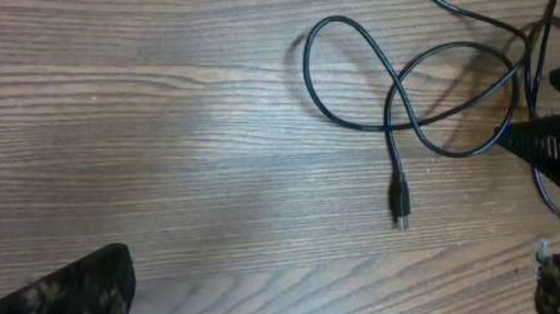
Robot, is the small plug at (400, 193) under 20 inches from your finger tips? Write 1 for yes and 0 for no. 1
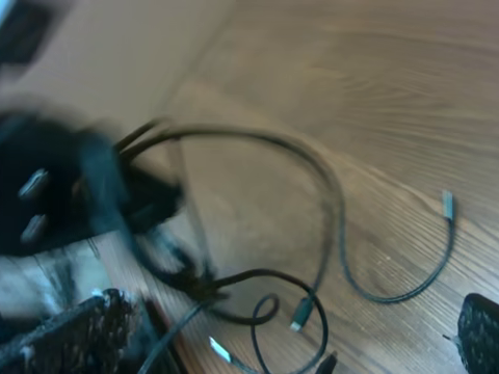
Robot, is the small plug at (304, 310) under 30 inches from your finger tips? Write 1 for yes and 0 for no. 1
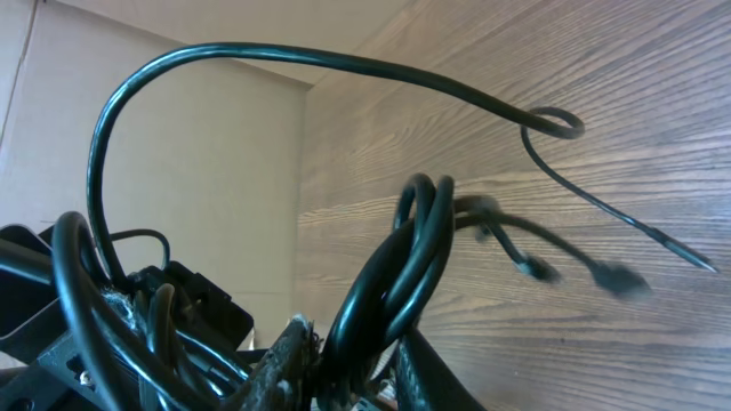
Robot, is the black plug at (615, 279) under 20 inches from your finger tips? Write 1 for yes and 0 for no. 1
